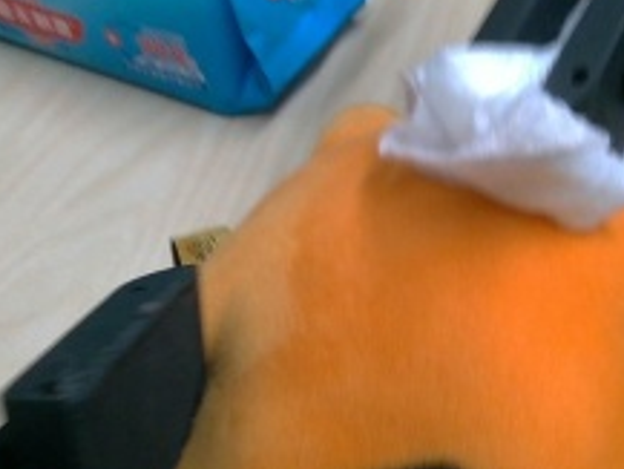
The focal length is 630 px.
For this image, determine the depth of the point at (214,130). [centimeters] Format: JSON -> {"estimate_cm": 26.4}
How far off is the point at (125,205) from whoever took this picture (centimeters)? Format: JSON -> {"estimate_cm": 23.5}
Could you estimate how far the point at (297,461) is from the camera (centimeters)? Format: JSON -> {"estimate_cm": 8.0}
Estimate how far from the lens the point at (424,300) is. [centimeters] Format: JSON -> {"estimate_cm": 9.8}
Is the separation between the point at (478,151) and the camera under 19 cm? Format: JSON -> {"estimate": true}
